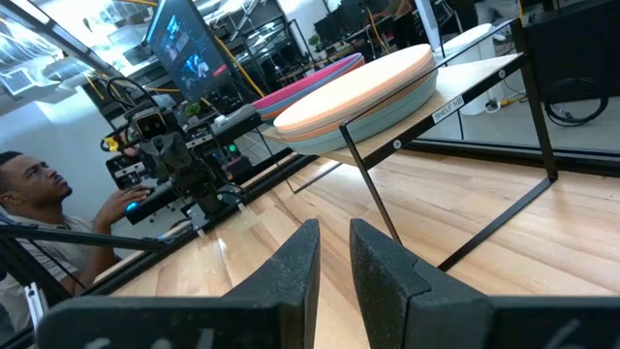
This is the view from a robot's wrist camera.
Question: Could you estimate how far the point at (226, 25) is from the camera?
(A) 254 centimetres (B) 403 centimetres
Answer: B

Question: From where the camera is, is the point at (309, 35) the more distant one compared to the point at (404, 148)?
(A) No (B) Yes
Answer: B

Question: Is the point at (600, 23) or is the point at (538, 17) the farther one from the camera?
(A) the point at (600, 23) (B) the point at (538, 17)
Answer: B

